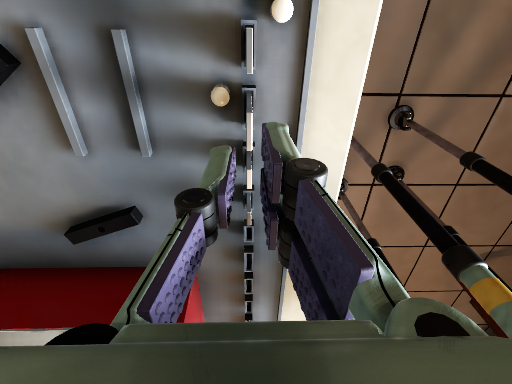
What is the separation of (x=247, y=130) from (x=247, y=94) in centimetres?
5.1

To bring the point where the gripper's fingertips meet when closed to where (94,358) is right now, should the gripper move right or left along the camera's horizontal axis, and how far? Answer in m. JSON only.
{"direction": "left", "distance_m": 0.018}

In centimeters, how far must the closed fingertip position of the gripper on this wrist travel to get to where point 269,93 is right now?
11.7

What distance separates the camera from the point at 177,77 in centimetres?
21.0

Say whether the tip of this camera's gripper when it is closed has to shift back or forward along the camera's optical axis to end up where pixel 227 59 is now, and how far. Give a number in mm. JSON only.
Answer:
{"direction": "forward", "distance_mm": 73}

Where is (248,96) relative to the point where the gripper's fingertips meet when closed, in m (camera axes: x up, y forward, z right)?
(0.065, 0.067, -0.002)

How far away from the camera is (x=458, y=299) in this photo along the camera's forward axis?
1.748 m

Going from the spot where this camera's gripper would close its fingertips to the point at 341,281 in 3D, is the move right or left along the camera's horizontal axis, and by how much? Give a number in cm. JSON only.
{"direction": "right", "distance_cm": 2.3}

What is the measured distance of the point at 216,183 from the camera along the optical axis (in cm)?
10.6

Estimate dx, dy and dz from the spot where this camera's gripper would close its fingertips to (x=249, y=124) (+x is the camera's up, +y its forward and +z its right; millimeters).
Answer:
(35, 35, 0)

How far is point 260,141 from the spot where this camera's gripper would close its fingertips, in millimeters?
119

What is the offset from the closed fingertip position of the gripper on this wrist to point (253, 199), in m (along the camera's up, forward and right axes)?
(-0.016, 0.133, 0.001)

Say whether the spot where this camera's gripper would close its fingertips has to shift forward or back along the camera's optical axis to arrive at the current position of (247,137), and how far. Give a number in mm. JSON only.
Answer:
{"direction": "forward", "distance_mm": 40}

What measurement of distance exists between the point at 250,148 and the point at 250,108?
2.6 centimetres

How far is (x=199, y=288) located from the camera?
0.357 meters

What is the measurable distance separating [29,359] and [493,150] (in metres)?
1.562

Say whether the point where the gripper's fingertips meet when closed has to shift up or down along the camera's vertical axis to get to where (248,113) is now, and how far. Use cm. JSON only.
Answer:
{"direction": "up", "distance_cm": 4.1}

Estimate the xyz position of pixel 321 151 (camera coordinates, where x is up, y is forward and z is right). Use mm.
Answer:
(41, 258, 66)

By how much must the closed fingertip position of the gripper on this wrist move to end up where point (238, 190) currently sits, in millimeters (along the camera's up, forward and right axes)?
(-6, 141, -15)

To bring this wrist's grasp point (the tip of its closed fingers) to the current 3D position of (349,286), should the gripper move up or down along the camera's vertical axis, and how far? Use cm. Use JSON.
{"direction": "down", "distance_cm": 2.9}
